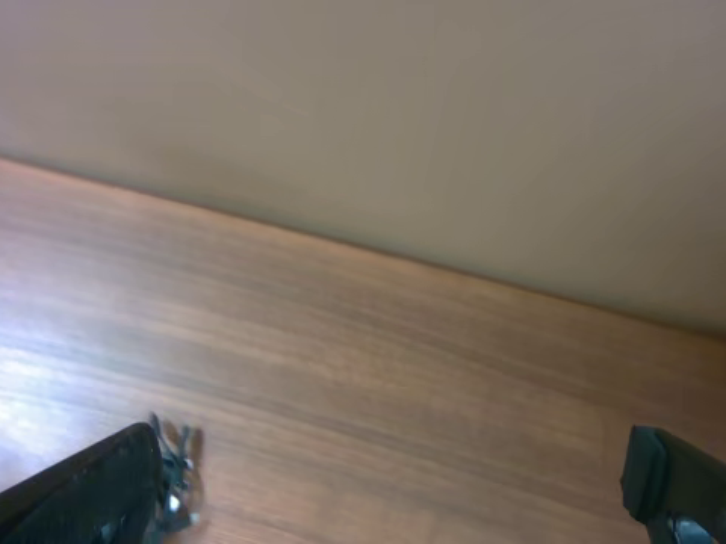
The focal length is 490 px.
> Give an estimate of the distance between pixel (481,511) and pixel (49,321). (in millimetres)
500 mm
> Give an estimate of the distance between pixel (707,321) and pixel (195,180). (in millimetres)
683 mm
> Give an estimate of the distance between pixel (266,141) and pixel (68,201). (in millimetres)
290 mm
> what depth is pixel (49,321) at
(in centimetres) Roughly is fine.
56 cm
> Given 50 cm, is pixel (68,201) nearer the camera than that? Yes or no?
no
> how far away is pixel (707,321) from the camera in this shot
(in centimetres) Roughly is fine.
60 cm
